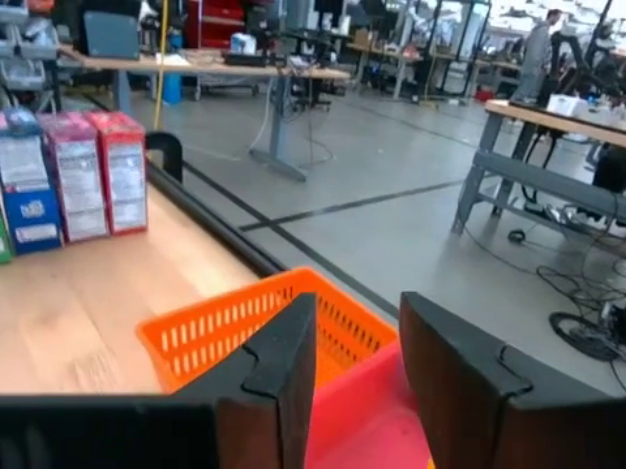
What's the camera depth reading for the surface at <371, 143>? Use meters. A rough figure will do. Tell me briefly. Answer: Around 4.3 meters.
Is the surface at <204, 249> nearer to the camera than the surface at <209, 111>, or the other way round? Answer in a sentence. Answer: The surface at <204, 249> is closer to the camera.
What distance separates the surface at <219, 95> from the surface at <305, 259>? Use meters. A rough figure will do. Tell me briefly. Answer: Approximately 3.8 meters.
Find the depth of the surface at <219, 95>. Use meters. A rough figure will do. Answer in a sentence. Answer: The camera is 5.3 meters from the surface at <219, 95>.
